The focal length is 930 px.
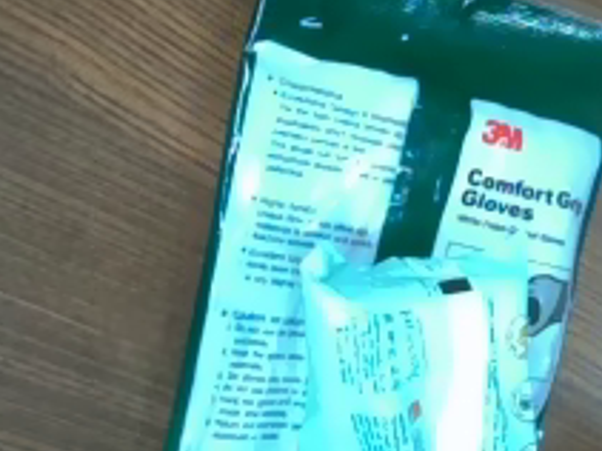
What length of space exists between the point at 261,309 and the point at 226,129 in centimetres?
5.5

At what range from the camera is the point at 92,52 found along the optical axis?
0.264 metres

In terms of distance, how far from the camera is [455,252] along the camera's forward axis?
29.1cm

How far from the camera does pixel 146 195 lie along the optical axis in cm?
27.3

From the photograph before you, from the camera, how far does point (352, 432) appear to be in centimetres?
26.2

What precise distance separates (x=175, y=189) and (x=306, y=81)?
0.164 ft

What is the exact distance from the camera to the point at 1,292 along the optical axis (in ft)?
0.863

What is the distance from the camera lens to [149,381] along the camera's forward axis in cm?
27.9

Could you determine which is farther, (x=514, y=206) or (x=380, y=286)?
(x=514, y=206)

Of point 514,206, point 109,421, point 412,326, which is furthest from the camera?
point 514,206

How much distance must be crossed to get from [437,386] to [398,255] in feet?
0.147

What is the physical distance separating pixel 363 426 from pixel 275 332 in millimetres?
38

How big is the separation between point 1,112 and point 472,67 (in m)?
0.141

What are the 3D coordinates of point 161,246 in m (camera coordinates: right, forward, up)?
(-0.040, 0.276, -0.006)

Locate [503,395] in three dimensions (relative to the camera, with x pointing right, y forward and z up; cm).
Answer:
(5.9, 27.0, -4.9)

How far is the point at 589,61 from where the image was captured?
12.16 inches

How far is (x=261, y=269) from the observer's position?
0.890ft

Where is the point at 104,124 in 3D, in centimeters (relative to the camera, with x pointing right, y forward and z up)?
(-5.6, 26.7, 2.9)

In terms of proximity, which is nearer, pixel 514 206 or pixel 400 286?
pixel 400 286

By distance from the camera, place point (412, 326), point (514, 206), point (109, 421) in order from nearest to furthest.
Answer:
point (412, 326), point (109, 421), point (514, 206)

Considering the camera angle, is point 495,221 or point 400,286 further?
point 495,221

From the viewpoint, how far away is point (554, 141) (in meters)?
0.302
